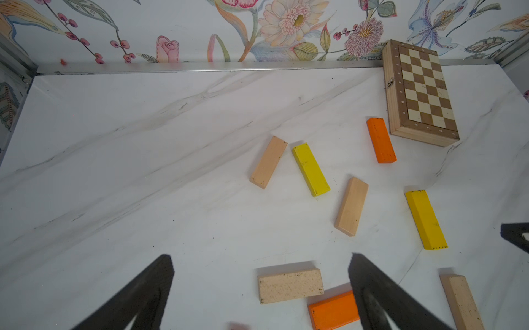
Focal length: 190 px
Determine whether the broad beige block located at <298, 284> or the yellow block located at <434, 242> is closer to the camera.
broad beige block
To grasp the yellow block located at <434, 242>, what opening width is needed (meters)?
0.036
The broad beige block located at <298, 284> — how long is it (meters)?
0.088
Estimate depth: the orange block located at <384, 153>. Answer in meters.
0.348
